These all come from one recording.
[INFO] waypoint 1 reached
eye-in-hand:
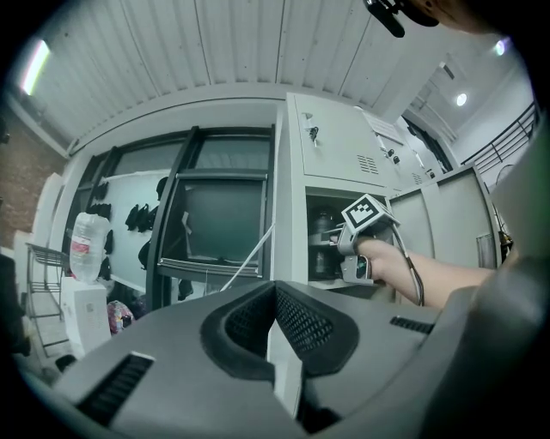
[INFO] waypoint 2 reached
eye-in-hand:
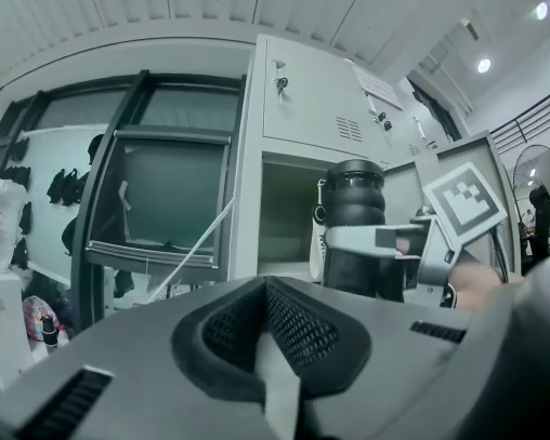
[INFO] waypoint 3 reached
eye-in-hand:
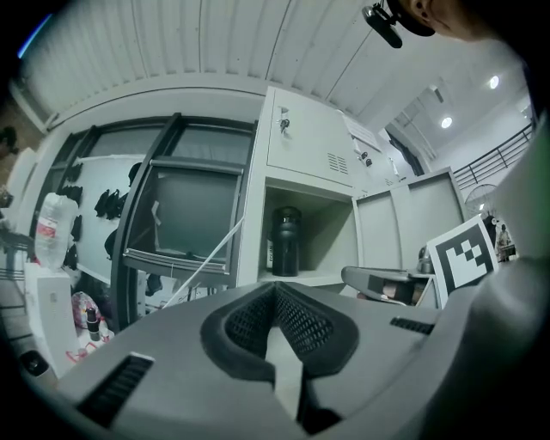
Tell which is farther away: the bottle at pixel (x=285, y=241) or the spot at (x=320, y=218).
That would be the spot at (x=320, y=218).
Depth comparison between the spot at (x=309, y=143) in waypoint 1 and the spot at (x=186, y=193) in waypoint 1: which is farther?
The spot at (x=186, y=193) in waypoint 1 is more distant.
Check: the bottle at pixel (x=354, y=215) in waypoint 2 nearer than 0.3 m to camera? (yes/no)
yes
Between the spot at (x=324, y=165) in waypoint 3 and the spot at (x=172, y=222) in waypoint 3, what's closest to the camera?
The spot at (x=324, y=165) in waypoint 3 is closer.
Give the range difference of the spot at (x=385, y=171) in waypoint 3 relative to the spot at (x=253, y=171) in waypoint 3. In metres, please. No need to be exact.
0.18 m behind.
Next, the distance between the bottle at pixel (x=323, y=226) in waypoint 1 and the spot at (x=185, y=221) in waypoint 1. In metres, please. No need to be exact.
Straight line: 1.32 m.
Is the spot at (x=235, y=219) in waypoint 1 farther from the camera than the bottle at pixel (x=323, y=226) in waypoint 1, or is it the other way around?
Farther: the spot at (x=235, y=219) in waypoint 1
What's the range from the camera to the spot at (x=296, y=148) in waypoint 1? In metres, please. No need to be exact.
Close to 0.32 m.
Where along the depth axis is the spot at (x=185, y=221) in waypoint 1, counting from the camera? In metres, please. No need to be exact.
About 1.16 m.
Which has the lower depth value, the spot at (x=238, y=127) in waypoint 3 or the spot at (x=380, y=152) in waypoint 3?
The spot at (x=380, y=152) in waypoint 3 is nearer.
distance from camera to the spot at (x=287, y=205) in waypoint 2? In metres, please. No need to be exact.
Looks like 0.72 m.
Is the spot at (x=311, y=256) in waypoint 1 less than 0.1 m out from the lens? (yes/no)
no
